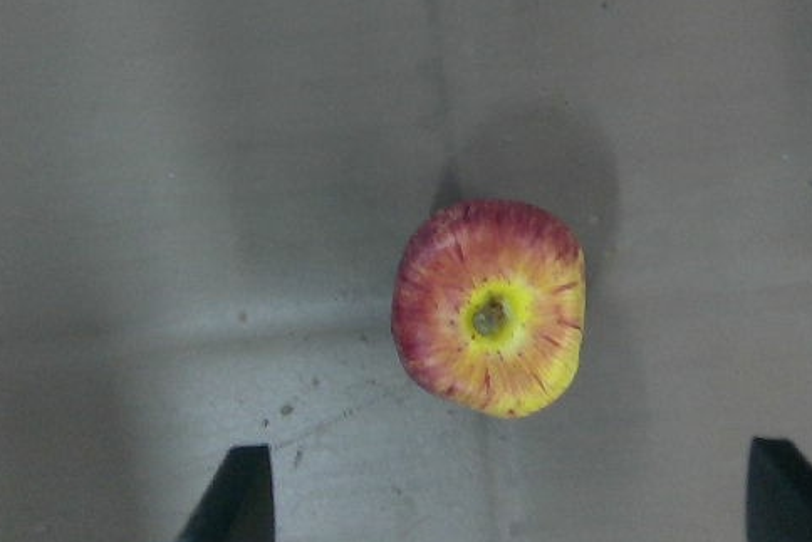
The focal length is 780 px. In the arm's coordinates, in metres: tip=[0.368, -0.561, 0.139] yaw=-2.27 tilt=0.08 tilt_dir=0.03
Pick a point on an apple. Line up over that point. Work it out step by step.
Apple: at (490, 276)
Where the gripper would land: (502, 370)
Error right in the picture ≈ -0.003 m
Error up in the picture ≈ 0.027 m
Picture right, in the arm's axes = (cos(yaw), sin(yaw)) = (cos(-2.27), sin(-2.27)) = (-0.644, -0.765)
Picture up, in the arm's axes = (-sin(yaw), cos(yaw)) = (0.765, -0.644)
Move = error right · picture right + error up · picture up = -0.003 · (-0.644, -0.765) + 0.027 · (0.765, -0.644) = (0.023, -0.015) m
New position = tip + move = (0.368, -0.561) + (0.023, -0.015) = (0.391, -0.576) m
Distance to move = √(0.023² + (-0.015)²) = 0.027 m
Already lined up (within 0.02 m)? 0.027 ≥ 0.02, so no
